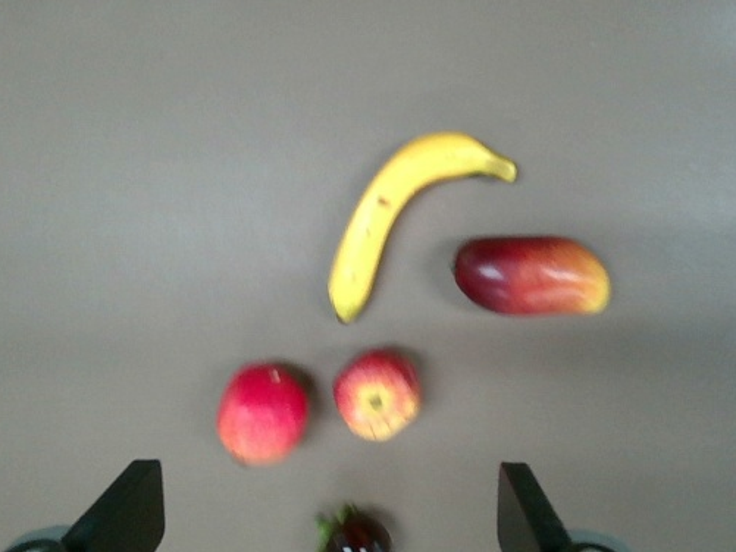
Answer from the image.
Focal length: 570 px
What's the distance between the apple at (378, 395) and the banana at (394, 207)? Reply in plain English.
The real-world distance between the apple at (378, 395) and the banana at (394, 207) is approximately 0.149 m.
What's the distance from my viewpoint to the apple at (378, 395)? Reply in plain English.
In camera coordinates, the apple at (378, 395) has a depth of 0.443 m.
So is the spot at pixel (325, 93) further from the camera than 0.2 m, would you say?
Yes
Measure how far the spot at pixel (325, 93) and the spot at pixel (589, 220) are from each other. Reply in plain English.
The actual distance between the spot at pixel (325, 93) and the spot at pixel (589, 220) is close to 0.249 m.
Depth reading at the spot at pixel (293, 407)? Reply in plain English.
The spot at pixel (293, 407) is at a depth of 0.463 m.
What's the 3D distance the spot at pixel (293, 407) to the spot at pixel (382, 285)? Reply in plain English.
Going straight from the spot at pixel (293, 407) to the spot at pixel (382, 285) covers 0.128 m.
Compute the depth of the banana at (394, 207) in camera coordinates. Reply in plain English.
The banana at (394, 207) sits 0.457 m from the camera.
